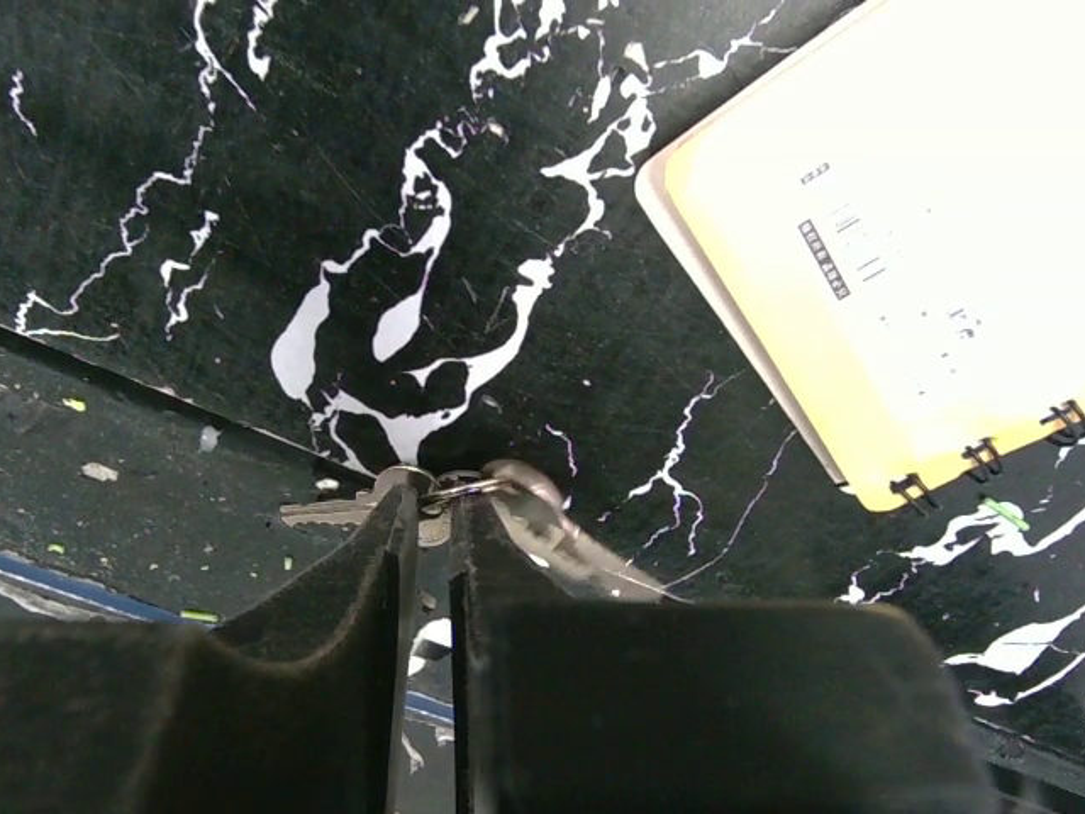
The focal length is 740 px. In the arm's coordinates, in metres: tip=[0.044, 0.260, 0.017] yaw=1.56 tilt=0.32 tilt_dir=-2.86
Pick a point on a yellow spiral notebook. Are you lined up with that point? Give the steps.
Yellow spiral notebook: at (916, 211)
Where the gripper would land: (436, 481)
Offset right in the picture ~ 0.073 m
Offset up in the picture ~ 0.063 m
Picture right, in the arm's axes = (cos(yaw), sin(yaw)) = (cos(1.56), sin(1.56)) = (0.011, 1.000)
Picture up, in the arm's axes = (-sin(yaw), cos(yaw)) = (-1.000, 0.011)
Move = offset right * picture right + offset up * picture up = 0.073 * (0.011, 1.000) + 0.063 * (-1.000, 0.011) = (-0.062, 0.074) m
Target = tip + move = (0.044, 0.260) + (-0.062, 0.074) = (-0.018, 0.334) m
Length of the move = sqrt((-0.062)**2 + 0.074**2) = 0.097 m
Lined up (within 0.02 m)? 0.097 >= 0.02, so no
